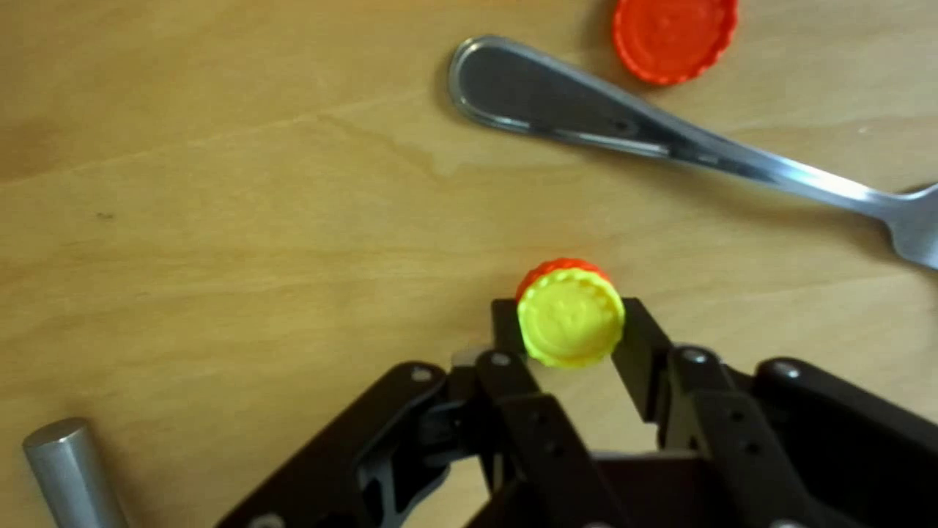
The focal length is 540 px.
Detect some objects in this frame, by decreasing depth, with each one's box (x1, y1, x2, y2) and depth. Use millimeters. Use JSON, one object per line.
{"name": "silver metal rod", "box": [23, 418, 128, 528], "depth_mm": 218}
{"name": "red plastic bottle cap", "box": [515, 258, 611, 301], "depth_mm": 164}
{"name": "silver metal fork", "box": [448, 36, 938, 269], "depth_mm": 154}
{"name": "red plastic bottle cap", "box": [613, 0, 738, 85], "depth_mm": 145}

